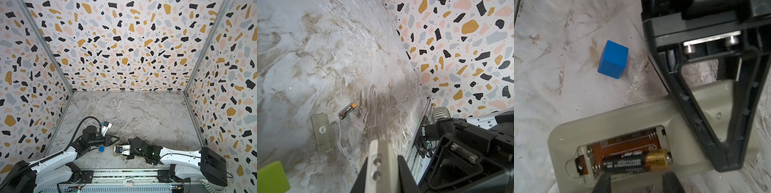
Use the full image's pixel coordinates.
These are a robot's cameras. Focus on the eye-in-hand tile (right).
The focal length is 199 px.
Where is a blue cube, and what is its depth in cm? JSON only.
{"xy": [613, 58], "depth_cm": 24.4}
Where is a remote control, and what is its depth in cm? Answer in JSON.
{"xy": [635, 116], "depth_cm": 12.3}
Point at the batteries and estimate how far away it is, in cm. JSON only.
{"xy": [635, 162], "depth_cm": 11.8}
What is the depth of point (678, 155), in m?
0.119
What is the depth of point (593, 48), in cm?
27.6
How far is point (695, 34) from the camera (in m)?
0.096
